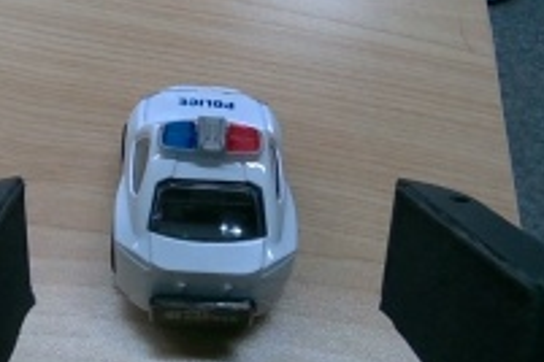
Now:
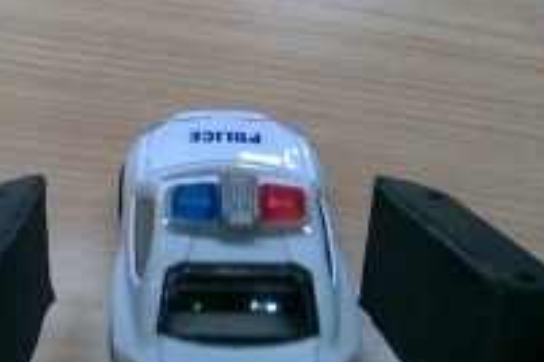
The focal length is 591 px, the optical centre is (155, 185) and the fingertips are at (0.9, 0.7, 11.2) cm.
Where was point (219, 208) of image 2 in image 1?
[197, 139]
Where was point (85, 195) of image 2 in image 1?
[94, 150]
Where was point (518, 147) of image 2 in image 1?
[441, 128]
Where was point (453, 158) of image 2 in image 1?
[389, 134]
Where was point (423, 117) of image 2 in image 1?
[368, 103]
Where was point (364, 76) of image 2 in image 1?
[322, 70]
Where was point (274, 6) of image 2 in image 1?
[253, 12]
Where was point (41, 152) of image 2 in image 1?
[60, 117]
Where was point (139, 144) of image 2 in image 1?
[139, 105]
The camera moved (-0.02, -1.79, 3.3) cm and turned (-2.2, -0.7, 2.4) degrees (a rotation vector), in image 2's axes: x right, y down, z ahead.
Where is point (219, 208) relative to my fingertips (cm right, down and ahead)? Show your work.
Match in image 1: (197, 139)
Lens distortion: small
Without the rotation = (197, 139) rotated by (2.2, 0.7, -2.4) degrees = (202, 114)
Parallax in y = 114 - 208 = -94 px
Pixels from centre = 114 - 185 = -71 px
Depth = (focal length * move down - pixels from centre * move ahead) / parallax = (591 * (-1.79) - (-71) * 3.3) / (-94) = (-1057.89 - (-234.3)) / (-94) = -823.59 / (-94) = 8.8 cm
Right of the camera = (x - centre x) * depth / focal length = (219 - 155) * 8.8 / 591 = 1.0 cm
Down from the camera = (y - centre y) * depth / focal length = (208 - 185) * 8.8 / 591 = 0.3 cm
Offset = (right, down, depth) - fingertips = (1.0, 0.3, 8.8) - (0.9, 0.7, 11.2) = (0.1, -0.4, -2.4) cm
Is that point where the fingertips would close? maybe
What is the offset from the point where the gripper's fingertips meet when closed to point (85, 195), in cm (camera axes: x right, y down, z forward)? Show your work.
Match in image 1: (94, 150)
Lens distortion: small
Without the rotation = (94, 150) rotated by (2.2, 0.7, -2.4) degrees = (99, 130)
Parallax in y = 130 - 195 = -65 px
Pixels from centre = 130 - 185 = -55 px
Depth = (focal length * move down - pixels from centre * move ahead) / parallax = (591 * (-1.79) - (-55) * 3.3) / (-65) = (-1057.89 - (-181.5)) / (-65) = -876.39 / (-65) = 13.5 cm
Right of the camera = (x - centre x) * depth / focal length = (85 - 155) * 13.5 / 591 = -1.6 cm
Down from the camera = (y - centre y) * depth / focal length = (195 - 185) * 13.5 / 591 = 0.2 cm
Offset = (right, down, depth) - fingertips = (-1.6, 0.2, 13.5) - (0.9, 0.7, 11.2) = (-2.5, -0.5, 2.3) cm
Is that point where the fingertips would close? no
